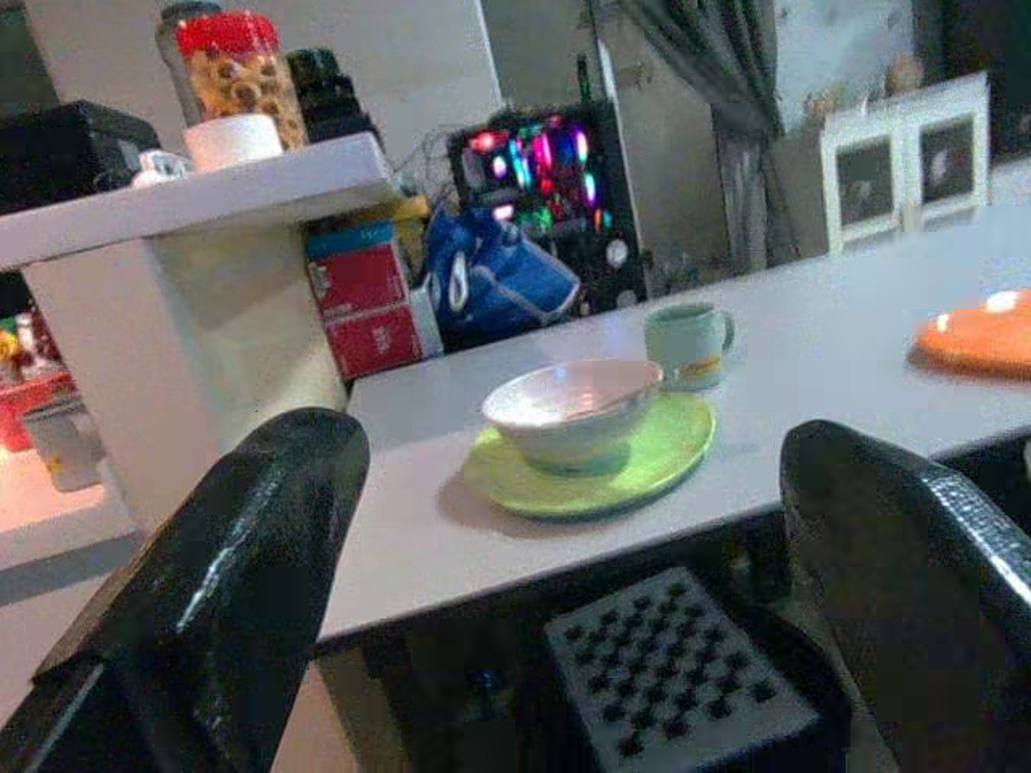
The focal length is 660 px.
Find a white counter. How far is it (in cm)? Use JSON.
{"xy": [195, 194], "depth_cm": 50.6}
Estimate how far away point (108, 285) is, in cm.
50.6
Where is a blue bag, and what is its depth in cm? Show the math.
Location: (492, 284)
Opposite edges: (427, 285), (545, 252)
Size in the image = sqrt((545 - 427)**2 + (285 - 252)**2) = 123 px
True size ~ 23.0 cm
Distance from the camera = focal length * true size / size in the image = 660 * 23.0 / 123 = 123.4 cm
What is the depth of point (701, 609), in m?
1.031
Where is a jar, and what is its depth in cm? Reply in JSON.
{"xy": [244, 73], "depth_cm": 62.7}
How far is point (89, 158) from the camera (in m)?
0.977
